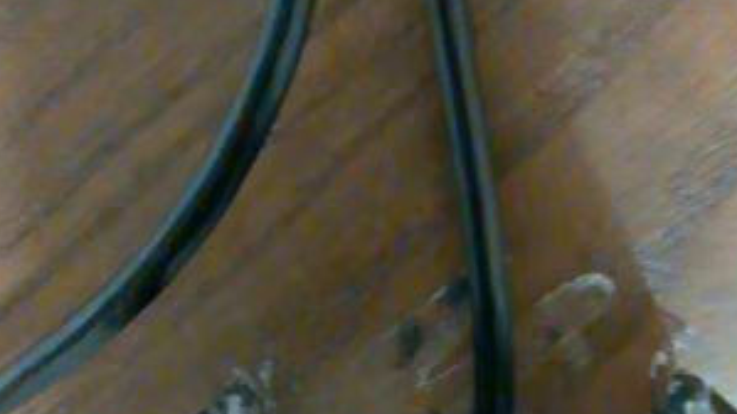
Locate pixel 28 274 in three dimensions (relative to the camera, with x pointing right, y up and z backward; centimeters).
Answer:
(-4.1, -0.8, -10.2)

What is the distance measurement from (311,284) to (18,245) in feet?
0.118

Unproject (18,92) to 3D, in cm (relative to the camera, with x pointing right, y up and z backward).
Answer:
(-4.1, 1.4, -9.8)

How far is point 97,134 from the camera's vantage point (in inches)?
3.84

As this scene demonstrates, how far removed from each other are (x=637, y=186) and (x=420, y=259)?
0.027 m

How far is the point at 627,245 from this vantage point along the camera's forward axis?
0.093 meters

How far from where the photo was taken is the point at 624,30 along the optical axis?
88 millimetres

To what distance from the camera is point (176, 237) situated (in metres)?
0.099

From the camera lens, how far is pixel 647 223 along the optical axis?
9.2 cm

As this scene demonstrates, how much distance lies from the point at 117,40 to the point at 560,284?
5.9 cm

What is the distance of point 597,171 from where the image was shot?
92mm

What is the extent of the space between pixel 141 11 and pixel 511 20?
0.140ft

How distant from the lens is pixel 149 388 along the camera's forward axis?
10.3 cm

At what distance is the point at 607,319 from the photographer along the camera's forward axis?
0.095 metres

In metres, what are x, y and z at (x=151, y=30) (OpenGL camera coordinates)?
(-0.025, 0.021, -0.095)

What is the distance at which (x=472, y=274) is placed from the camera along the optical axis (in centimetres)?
9.5

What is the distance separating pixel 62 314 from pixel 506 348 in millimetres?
54
